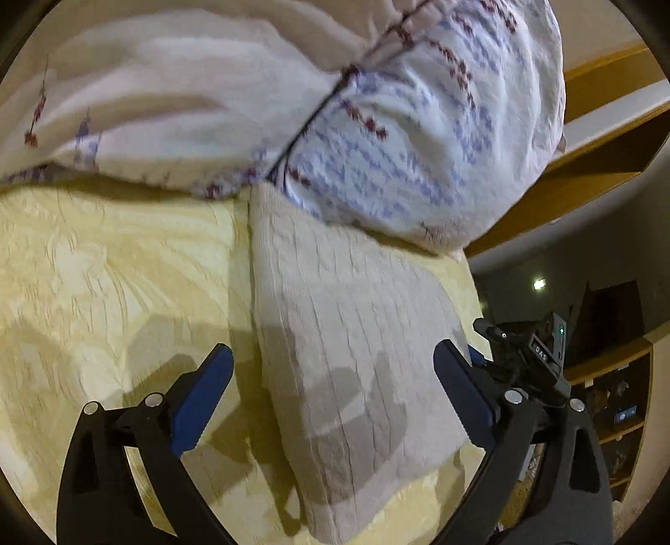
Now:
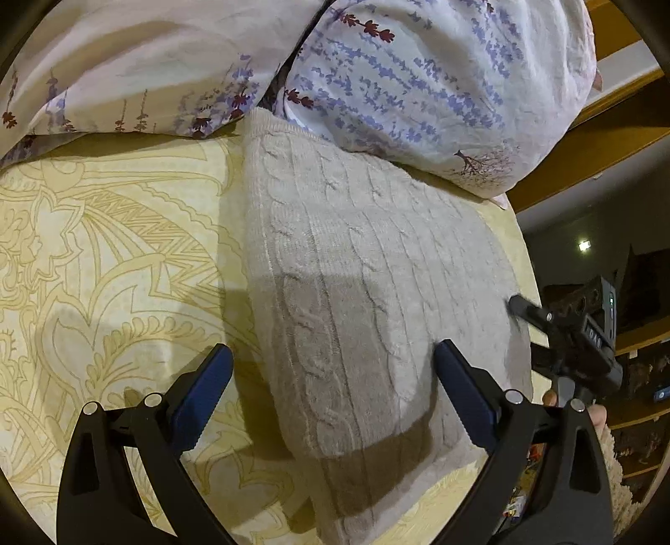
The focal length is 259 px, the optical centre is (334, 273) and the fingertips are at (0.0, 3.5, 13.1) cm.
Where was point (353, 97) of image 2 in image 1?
[344, 184]
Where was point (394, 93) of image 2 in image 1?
[377, 182]
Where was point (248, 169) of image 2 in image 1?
[259, 245]
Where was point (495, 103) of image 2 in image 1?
[459, 185]
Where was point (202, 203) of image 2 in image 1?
[215, 265]
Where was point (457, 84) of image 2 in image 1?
[429, 174]
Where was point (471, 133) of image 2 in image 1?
[434, 210]
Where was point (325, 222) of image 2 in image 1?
[320, 299]
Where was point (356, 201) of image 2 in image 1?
[341, 278]
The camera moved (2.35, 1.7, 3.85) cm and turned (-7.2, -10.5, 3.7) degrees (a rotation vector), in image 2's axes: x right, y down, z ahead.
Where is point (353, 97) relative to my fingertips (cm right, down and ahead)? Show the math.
Same point in image 1: (344, 184)
Lens distortion: too large to triangulate
Estimated depth ≈ 13.0 cm
Right of the camera ≈ 1.1 cm
Down from the camera ≈ -10.6 cm
Offset = (right, down, depth) - fingertips = (1.1, -10.6, 13.0) - (0.0, 3.5, 13.1) = (1.1, -14.1, -0.1) cm
Would closing now pinch that exact spot? no
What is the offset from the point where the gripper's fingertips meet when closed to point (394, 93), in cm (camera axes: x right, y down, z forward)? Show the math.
Same point in image 1: (377, 182)
Lens distortion: too large to triangulate
Estimated depth ≈ 13.1 cm
Right of the camera ≈ 3.8 cm
Down from the camera ≈ -11.2 cm
Offset = (right, down, depth) - fingertips = (3.8, -11.2, 13.1) - (0.0, 3.5, 13.1) = (3.8, -14.7, 0.0) cm
Would closing now pinch that exact spot? no
